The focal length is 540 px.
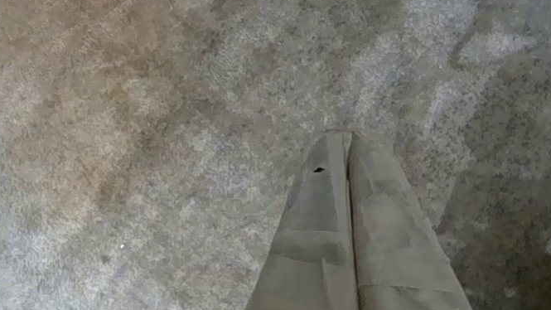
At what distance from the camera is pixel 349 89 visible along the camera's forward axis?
0.50 meters

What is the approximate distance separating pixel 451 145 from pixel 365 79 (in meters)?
0.10

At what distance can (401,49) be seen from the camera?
19.22 inches

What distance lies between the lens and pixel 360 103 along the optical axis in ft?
1.64

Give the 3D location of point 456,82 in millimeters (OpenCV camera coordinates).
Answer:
(166, -66, 489)

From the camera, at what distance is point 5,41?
1.695ft

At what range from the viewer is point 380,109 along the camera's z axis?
0.50 meters

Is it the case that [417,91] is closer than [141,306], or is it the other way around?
[417,91]

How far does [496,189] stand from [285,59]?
9.22 inches

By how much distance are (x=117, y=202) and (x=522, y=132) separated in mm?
393

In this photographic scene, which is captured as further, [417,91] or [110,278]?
[110,278]

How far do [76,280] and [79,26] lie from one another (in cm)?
25.2

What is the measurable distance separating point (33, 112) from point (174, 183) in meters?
0.15

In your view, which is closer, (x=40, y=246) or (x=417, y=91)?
(x=417, y=91)

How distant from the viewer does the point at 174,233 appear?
1.748ft

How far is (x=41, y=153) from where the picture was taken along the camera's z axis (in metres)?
0.53

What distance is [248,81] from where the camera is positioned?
504mm

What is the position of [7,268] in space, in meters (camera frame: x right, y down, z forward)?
(-0.275, 0.117, 0.554)

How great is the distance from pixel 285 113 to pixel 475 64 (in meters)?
0.18

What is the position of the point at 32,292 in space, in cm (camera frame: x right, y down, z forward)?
(-25.1, 14.2, 55.6)

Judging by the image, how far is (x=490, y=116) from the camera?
0.49 m
